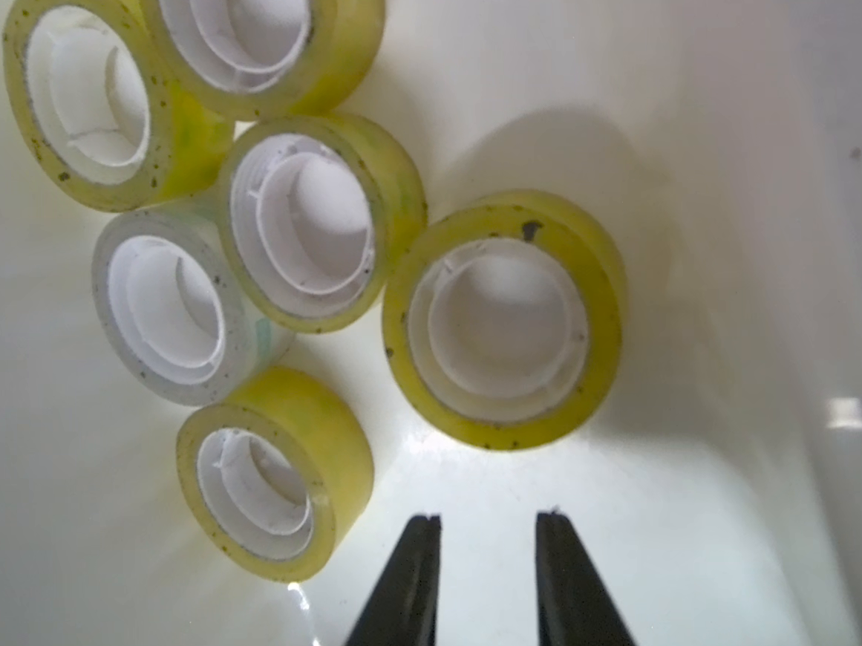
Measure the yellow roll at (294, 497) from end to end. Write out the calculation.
Actual size ≈ 4.4 cm
Edges: (228, 396), (330, 553)
Size in the image = √((330 − 228)² + (553 − 396)²) = 187 px
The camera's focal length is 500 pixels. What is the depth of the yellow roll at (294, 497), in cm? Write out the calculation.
Depth = focal length × actual size ÷ size in the image = 500 × 4.4 ÷ 187 = 11.8 cm
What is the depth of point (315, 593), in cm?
15.9
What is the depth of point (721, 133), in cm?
9.0
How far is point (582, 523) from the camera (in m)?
0.119
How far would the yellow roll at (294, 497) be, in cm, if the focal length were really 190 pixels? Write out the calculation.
Depth = focal length × actual size ÷ size in the image = 190 × 4.4 ÷ 187 = 4.5 cm
